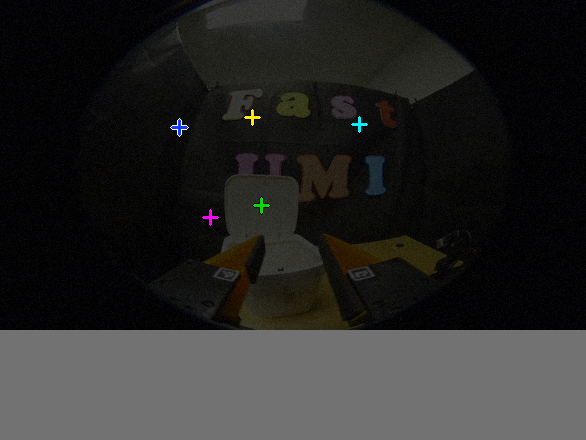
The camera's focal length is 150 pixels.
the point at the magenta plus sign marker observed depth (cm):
75
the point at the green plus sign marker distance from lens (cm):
33
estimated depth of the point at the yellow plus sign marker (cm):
85
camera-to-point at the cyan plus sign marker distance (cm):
83
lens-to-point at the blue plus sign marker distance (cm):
67
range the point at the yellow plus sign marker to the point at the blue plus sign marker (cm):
50
